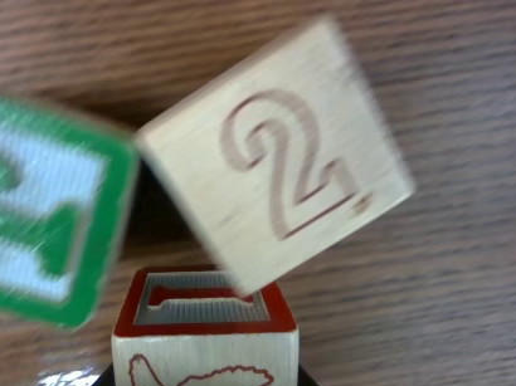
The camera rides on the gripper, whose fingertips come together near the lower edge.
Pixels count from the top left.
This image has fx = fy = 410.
In image space, the end effector points at the green-faced cube after moving up.
Measured against the claw, the green-faced cube lies left.
